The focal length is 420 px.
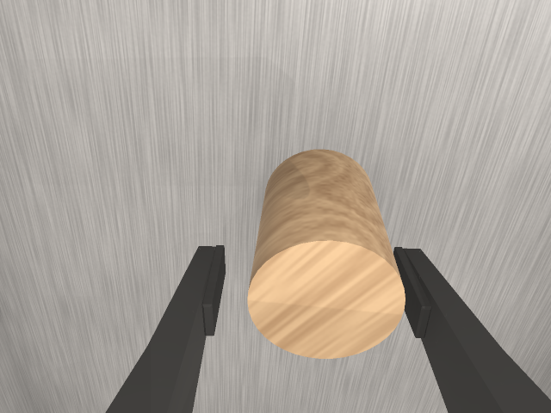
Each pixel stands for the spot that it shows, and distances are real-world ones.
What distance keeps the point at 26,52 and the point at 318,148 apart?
0.08 m

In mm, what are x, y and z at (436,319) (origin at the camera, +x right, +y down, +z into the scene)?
(36, 25, 92)

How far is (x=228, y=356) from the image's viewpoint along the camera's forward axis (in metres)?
0.16

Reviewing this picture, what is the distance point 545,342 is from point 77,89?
176 mm

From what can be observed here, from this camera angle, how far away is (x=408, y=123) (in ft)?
0.37

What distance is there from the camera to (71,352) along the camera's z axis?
0.552 ft

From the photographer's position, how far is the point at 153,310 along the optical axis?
0.15 metres

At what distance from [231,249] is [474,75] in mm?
87

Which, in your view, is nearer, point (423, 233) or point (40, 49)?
point (40, 49)

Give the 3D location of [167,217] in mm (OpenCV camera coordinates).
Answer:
(-35, 3, 133)

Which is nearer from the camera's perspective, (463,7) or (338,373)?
(463,7)

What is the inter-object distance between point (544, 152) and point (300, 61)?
72mm

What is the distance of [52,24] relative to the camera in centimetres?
10.6

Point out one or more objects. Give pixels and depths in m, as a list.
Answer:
- tray (198, 153): 0.121 m
- cylinder (324, 260): 0.081 m

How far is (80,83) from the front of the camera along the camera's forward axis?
0.11m

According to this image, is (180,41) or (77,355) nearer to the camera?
(180,41)

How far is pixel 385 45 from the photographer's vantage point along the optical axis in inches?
4.09

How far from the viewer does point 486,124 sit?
112mm
